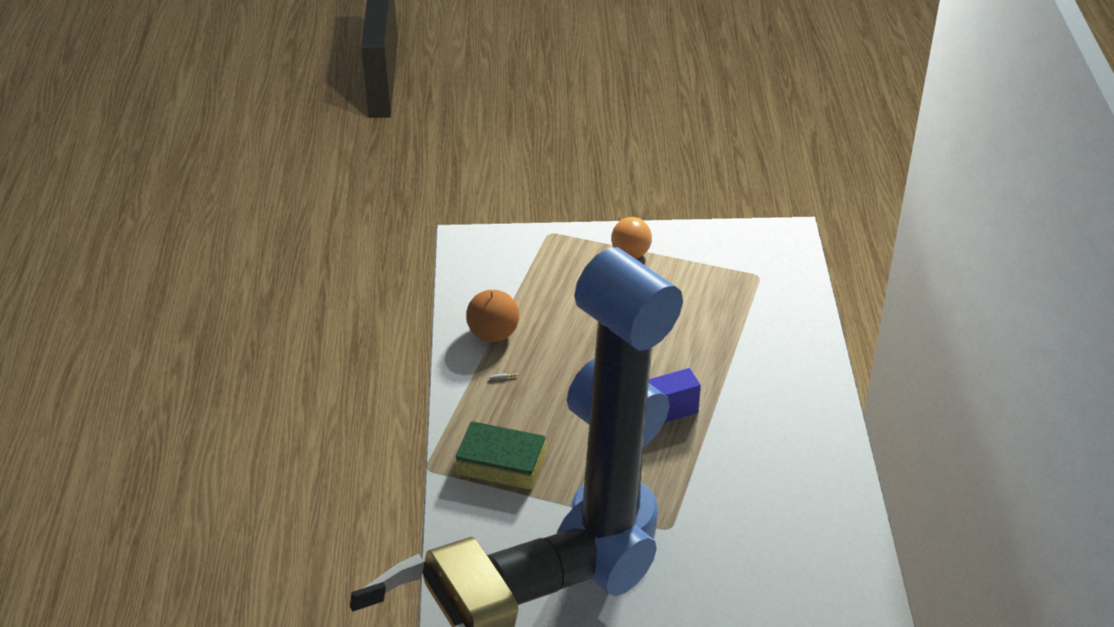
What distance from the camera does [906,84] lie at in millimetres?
3988

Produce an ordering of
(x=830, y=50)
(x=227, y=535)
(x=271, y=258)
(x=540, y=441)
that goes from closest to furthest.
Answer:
(x=540, y=441), (x=227, y=535), (x=271, y=258), (x=830, y=50)

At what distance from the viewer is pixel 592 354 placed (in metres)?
1.99

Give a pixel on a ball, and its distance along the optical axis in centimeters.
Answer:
(632, 236), 208.8 centimeters

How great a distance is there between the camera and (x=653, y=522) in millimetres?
1740

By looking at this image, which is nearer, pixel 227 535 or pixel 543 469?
pixel 543 469

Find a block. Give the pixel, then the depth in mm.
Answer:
(679,393), 1872 mm

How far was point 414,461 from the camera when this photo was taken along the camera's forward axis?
119.16 inches

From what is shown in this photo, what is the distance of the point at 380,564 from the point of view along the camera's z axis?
2838 millimetres

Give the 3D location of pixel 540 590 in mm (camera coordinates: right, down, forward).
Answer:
(-17, 285, 1592)

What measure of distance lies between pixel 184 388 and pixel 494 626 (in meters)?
1.78

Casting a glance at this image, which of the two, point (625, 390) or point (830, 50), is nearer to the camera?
point (625, 390)

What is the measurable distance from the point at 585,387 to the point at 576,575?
195mm

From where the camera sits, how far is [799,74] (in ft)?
13.20

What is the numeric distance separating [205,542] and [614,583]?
144.5 centimetres

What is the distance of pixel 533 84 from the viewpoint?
13.098 ft

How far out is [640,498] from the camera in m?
1.74

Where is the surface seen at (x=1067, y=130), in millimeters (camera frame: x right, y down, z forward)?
(502, -180, 1524)

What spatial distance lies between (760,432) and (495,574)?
1.505ft
